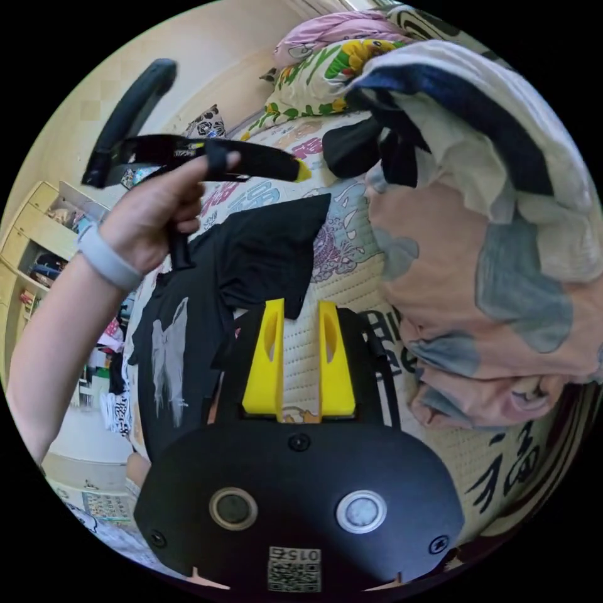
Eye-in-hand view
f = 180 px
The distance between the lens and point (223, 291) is 0.273 metres.
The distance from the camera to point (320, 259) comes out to 0.226 metres.
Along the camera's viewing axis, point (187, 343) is 0.307 metres out.
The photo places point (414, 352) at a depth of 0.136 metres.
